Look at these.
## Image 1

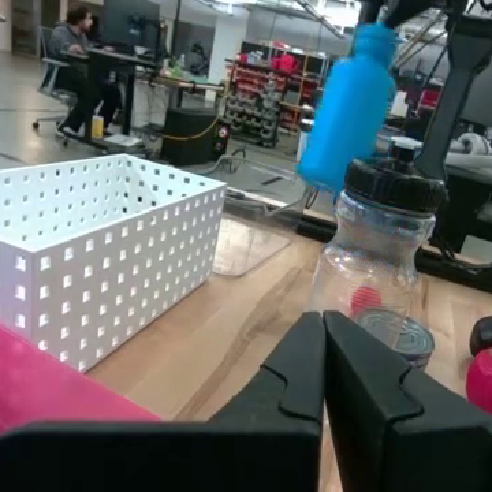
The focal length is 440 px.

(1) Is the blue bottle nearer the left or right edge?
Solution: right
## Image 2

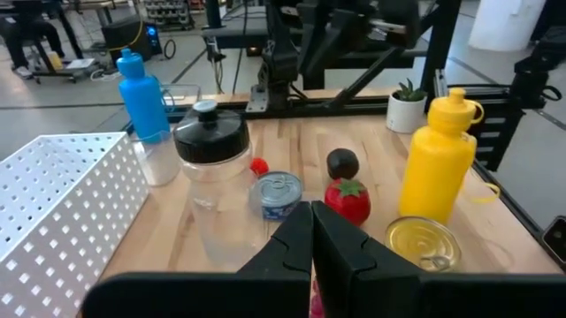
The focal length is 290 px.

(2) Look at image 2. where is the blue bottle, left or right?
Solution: left
